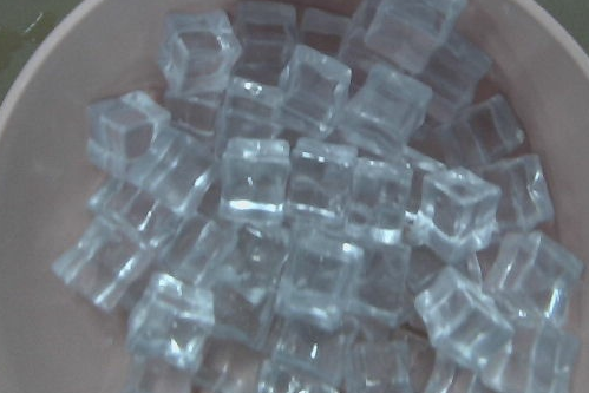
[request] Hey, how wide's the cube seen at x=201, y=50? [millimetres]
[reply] 28 millimetres
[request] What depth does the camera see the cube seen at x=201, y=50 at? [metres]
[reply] 0.192 metres
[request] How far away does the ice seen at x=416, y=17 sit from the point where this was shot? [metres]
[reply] 0.172 metres
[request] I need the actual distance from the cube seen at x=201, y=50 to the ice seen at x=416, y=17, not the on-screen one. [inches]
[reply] 3.0 inches
